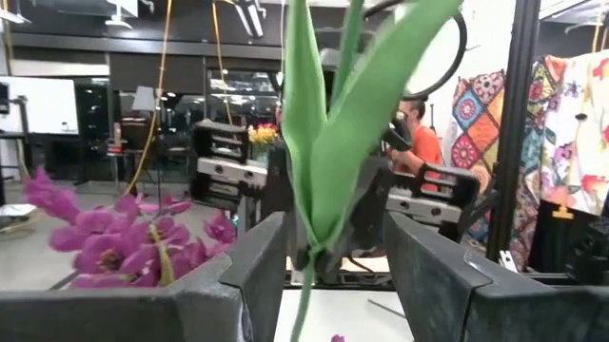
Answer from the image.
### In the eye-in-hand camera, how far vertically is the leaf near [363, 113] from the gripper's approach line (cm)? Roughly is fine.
up 4 cm

